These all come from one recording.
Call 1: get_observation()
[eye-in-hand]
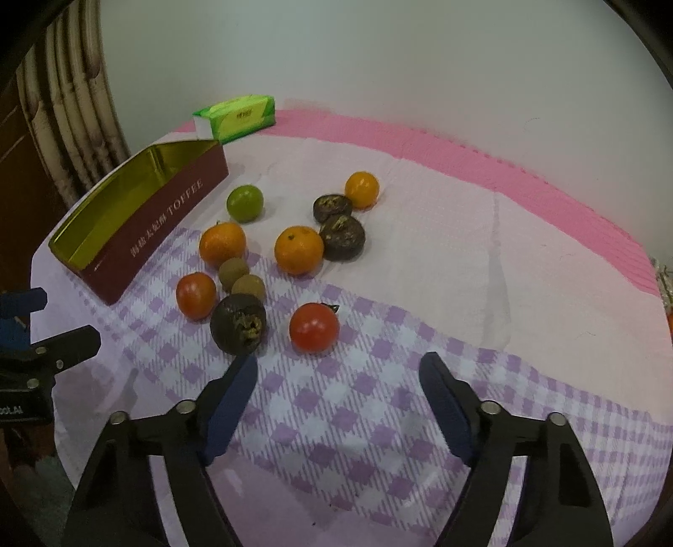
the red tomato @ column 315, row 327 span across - 3.1 cm
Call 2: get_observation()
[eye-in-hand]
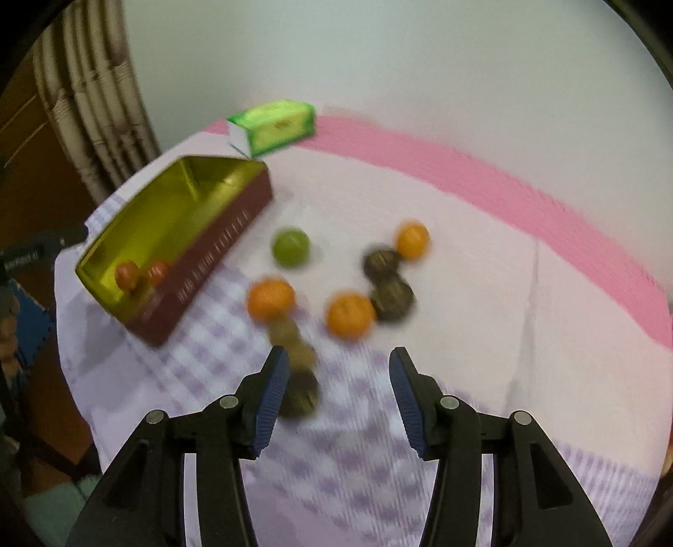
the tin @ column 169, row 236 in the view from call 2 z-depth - 28.4 cm
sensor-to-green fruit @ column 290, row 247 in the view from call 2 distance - 23.4 cm
